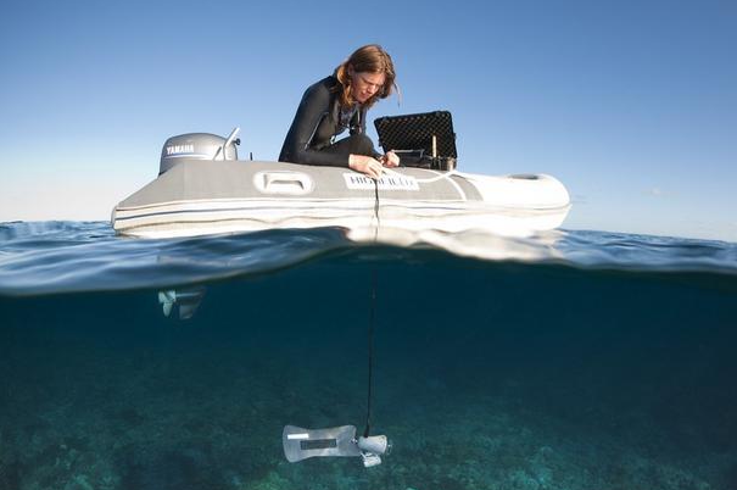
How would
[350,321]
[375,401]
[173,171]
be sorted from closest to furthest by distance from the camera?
[173,171] → [375,401] → [350,321]

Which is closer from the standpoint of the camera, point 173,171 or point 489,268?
point 173,171

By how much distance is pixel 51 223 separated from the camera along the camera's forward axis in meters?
10.7

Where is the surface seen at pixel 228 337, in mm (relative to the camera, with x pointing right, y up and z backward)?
(-7080, -4656, -21208)

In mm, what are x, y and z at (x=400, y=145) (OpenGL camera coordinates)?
(449, 1388, -5694)

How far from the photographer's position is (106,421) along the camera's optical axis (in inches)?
281

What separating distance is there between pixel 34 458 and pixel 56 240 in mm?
3180

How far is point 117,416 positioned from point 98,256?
3885 millimetres

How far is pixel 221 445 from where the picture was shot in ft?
20.9

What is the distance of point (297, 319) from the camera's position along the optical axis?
1946 cm

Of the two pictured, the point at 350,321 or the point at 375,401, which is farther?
the point at 350,321

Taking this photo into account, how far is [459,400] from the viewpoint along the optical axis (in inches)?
378

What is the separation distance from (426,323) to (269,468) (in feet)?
46.8

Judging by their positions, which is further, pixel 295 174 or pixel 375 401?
pixel 375 401

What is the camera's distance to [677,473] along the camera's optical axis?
6.62 meters

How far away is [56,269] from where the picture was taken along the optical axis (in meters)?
4.73

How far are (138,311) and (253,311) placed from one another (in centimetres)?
456

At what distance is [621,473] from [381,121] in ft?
22.3

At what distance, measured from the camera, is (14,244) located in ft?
20.2

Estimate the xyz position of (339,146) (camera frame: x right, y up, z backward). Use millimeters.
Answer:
(-326, 1118, -4669)

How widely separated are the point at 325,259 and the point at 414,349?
57.2ft

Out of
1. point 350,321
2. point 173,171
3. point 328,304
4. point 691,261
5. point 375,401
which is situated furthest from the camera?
point 350,321

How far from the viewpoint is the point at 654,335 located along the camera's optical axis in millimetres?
14944
